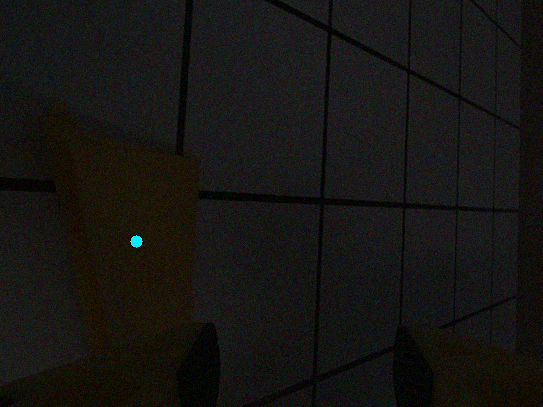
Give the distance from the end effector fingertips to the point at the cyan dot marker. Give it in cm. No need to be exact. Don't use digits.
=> eleven centimetres
